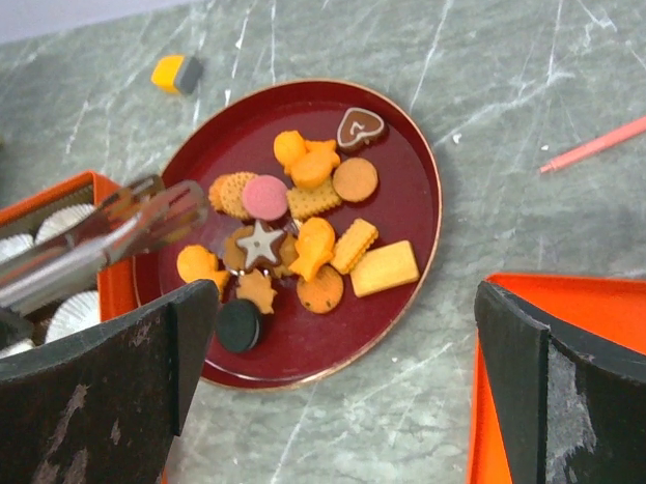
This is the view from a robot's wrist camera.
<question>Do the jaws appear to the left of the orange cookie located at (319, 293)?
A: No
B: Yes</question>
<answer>A: No</answer>
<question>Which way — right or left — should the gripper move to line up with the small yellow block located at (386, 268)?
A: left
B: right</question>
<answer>B: right</answer>
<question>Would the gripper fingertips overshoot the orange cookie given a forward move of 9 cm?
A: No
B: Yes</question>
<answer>A: No</answer>
